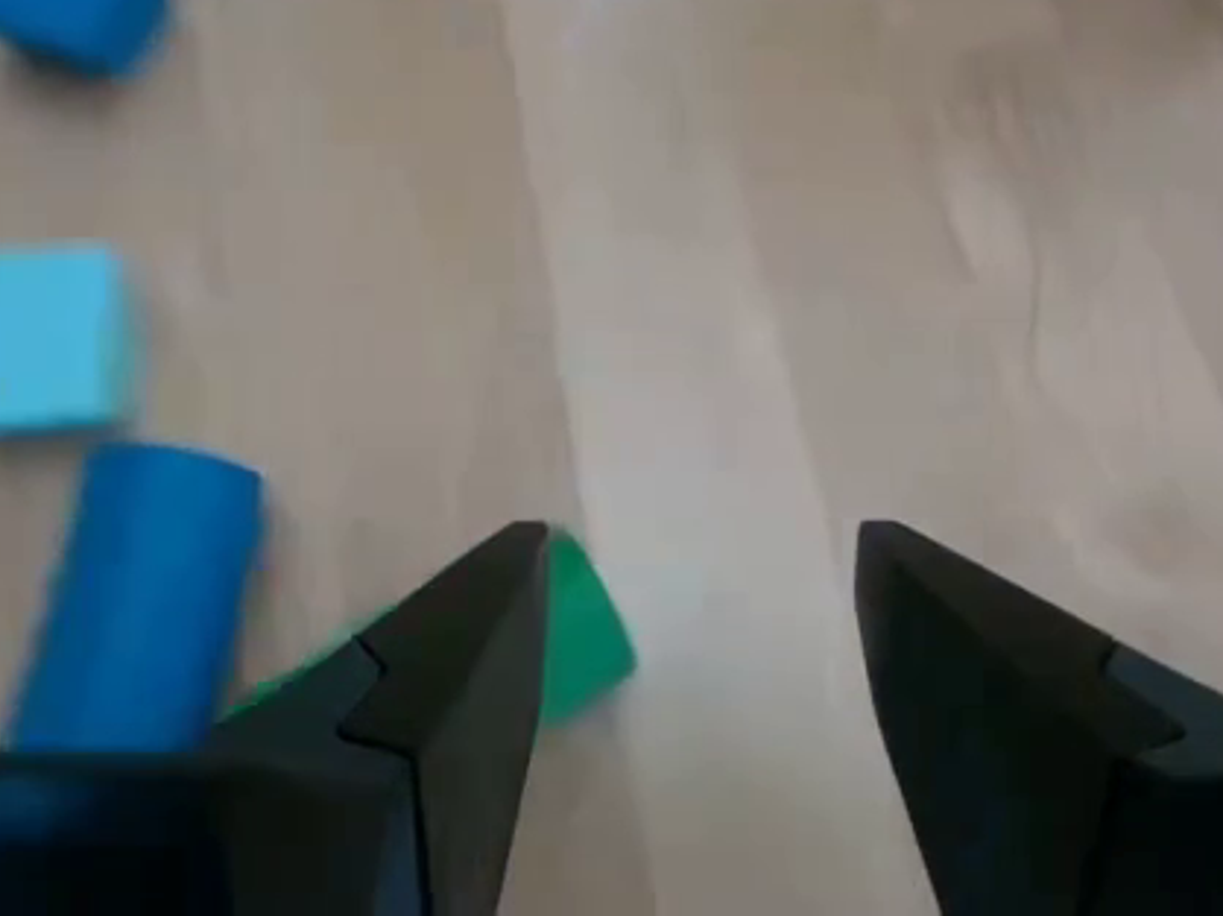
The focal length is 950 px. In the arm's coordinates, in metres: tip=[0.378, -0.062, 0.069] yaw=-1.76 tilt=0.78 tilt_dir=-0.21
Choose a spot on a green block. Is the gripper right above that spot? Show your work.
Green block: at (586, 636)
Spot straight below the gripper: (663, 655)
Error right in the image ~ -0.014 m
Error up in the image ~ -0.002 m
Image right, in the arm's axes = (cos(yaw), sin(yaw)) = (cos(-1.76), sin(-1.76)) = (-0.188, -0.982)
Image up, in the arm's axes = (-sin(yaw), cos(yaw)) = (0.982, -0.188)
Move = error right * image right + error up * image up = -0.014 * (-0.188, -0.982) + (-0.002) * (0.982, -0.188) = (0.001, 0.014) m
Target = tip + move = (0.378, -0.062) + (0.001, 0.014) = (0.379, -0.048) m
Length of the move = sqrt(0.001**2 + 0.014**2) = 0.014 m
Lined up (within 0.02 m)? 0.014 < 0.02, so yes
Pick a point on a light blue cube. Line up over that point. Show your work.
Light blue cube: at (33, 338)
Spot straight below the gripper: (663, 655)
Error right in the image ~ -0.118 m
Error up in the image ~ 0.052 m
Image right, in the arm's axes = (cos(yaw), sin(yaw)) = (cos(-1.76), sin(-1.76)) = (-0.188, -0.982)
Image up, in the arm's axes = (-sin(yaw), cos(yaw)) = (0.982, -0.188)
Move = error right * image right + error up * image up = -0.118 * (-0.188, -0.982) + 0.052 * (0.982, -0.188) = (0.073, 0.106) m
Target = tip + move = (0.378, -0.062) + (0.073, 0.106) = (0.451, 0.044) m
Length of the move = sqrt(0.073**2 + 0.106**2) = 0.129 m
Already lined up (within 0.02 m)? 0.129 >= 0.02, so no
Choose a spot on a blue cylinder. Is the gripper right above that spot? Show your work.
Blue cylinder: at (136, 607)
Spot straight below the gripper: (663, 655)
Error right in the image ~ -0.086 m
Error up in the image ~ 0.002 m
Image right, in the arm's axes = (cos(yaw), sin(yaw)) = (cos(-1.76), sin(-1.76)) = (-0.188, -0.982)
Image up, in the arm's axes = (-sin(yaw), cos(yaw)) = (0.982, -0.188)
Move = error right * image right + error up * image up = -0.086 * (-0.188, -0.982) + 0.002 * (0.982, -0.188) = (0.018, 0.084) m
Target = tip + move = (0.378, -0.062) + (0.018, 0.084) = (0.396, 0.022) m
Length of the move = sqrt(0.018**2 + 0.084**2) = 0.086 m
Lined up (within 0.02 m)? 0.086 >= 0.02, so no
